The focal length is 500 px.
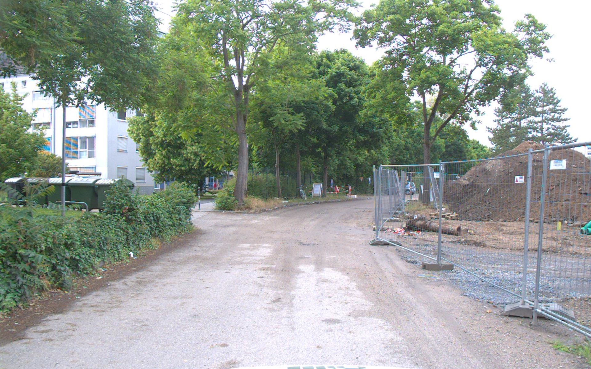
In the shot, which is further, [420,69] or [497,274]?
[420,69]

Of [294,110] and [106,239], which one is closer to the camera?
[106,239]

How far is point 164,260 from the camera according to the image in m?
9.34

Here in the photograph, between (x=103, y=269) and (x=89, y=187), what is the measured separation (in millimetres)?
13621

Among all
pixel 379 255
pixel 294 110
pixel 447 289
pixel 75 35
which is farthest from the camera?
pixel 294 110

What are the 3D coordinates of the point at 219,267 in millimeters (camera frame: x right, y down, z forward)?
(-1430, 1461, 8834)

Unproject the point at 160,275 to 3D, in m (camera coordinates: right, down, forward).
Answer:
(-2.27, 1.45, 8.06)

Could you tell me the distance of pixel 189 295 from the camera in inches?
264

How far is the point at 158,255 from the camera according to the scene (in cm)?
992

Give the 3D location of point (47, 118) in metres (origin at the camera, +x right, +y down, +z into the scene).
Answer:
(-27.44, -6.55, 53.98)

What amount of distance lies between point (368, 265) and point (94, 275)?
4.84m

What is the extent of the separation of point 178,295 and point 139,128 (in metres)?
34.3

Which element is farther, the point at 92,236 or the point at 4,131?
the point at 4,131

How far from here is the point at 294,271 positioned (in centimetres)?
878

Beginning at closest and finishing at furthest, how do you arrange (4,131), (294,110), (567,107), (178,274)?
(178,274) → (294,110) → (4,131) → (567,107)

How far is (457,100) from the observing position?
25515 mm

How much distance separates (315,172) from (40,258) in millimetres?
40665

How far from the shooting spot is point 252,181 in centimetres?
2706

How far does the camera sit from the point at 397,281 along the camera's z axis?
314 inches

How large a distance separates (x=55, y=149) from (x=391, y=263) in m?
52.0

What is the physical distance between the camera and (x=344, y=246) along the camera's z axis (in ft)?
39.9

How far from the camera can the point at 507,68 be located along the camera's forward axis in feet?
69.2

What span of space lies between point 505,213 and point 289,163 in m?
27.5
